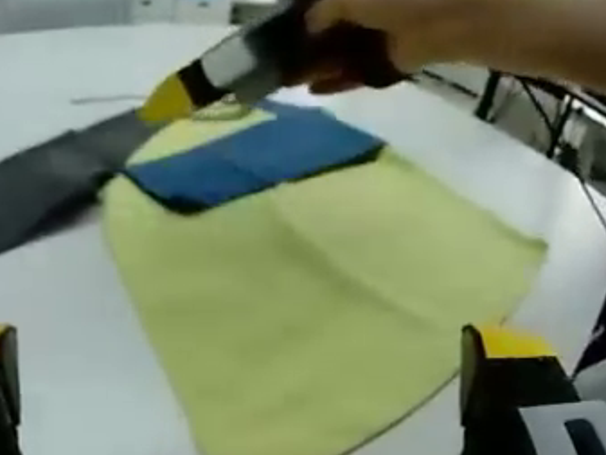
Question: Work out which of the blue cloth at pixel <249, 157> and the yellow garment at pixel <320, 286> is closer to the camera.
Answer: yellow garment

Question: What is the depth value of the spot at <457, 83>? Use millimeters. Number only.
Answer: 4401

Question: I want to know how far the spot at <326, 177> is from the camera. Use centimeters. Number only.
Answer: 38.7

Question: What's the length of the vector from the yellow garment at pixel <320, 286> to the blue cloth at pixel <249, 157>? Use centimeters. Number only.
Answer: 17.6

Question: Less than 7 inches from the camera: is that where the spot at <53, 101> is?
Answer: No

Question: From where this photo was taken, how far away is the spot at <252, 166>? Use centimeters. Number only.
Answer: 36.5

